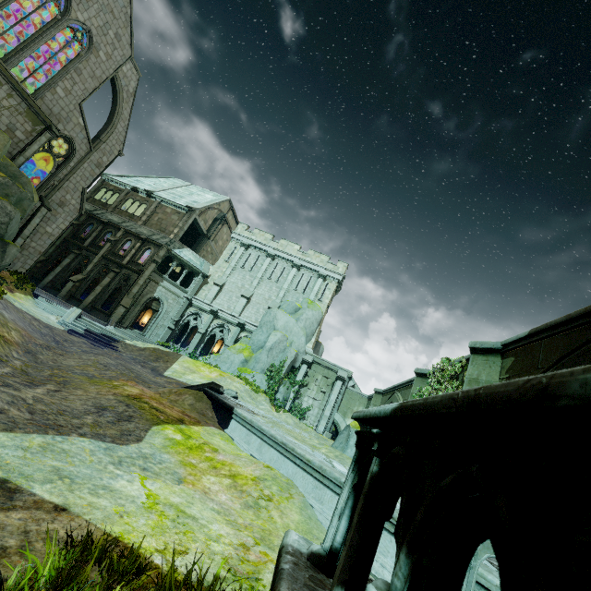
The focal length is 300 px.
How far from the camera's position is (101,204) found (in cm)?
3403

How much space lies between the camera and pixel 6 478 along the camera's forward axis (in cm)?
331

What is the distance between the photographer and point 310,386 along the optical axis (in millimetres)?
27312

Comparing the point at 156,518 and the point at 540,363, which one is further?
the point at 540,363

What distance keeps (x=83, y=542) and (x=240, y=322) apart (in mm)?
27272

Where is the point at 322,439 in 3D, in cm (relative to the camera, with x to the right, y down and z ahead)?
(195, 1030, 2119)

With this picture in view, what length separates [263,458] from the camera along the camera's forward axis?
8.19 meters

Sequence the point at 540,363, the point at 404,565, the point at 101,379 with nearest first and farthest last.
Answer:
the point at 404,565 < the point at 540,363 < the point at 101,379

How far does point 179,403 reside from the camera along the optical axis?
10.9 m

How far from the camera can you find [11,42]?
24.9m

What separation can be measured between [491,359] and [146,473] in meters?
9.00

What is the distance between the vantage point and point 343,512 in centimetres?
183

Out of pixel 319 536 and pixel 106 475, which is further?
pixel 319 536

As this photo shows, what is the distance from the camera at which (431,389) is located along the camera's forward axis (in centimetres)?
1205

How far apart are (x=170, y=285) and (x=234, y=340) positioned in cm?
879

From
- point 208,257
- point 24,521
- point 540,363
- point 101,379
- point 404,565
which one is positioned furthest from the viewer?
point 208,257

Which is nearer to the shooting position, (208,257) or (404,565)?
(404,565)

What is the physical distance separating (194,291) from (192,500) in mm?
28391

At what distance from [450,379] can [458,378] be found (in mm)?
702

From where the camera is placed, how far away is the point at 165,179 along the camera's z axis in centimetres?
3944

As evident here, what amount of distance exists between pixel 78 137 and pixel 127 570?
30458 mm

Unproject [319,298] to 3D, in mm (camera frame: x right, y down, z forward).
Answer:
(2501, 343, 31391)

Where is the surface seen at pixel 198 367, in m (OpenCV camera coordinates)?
(-7.13, 5.24, 21.64)
